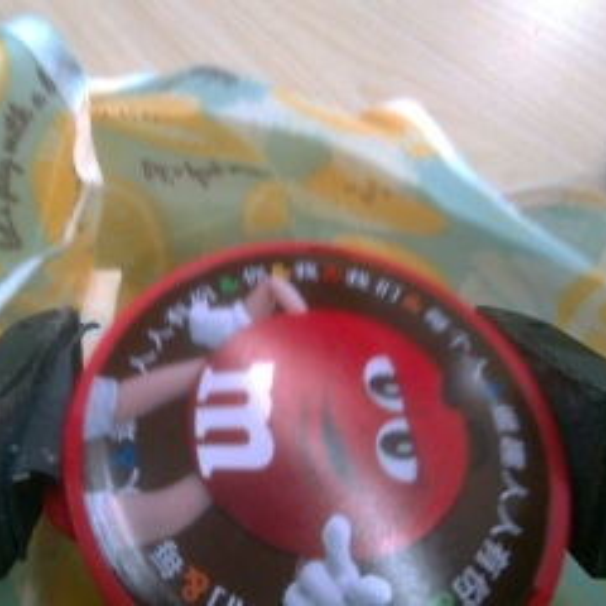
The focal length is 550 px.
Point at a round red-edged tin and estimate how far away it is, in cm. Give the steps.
Position in the image: (316, 455)
Endpoints: (68, 425), (551, 421)
Size in the image = √((551 − 68)² + (425 − 421)²) = 483 px
Actual size ≈ 5.5 cm
Depth = focal length × actual size ÷ size in the image = 550 × 5.5 ÷ 483 = 6.3 cm
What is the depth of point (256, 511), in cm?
5.7
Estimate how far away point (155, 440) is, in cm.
6.1
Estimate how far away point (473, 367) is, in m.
0.06
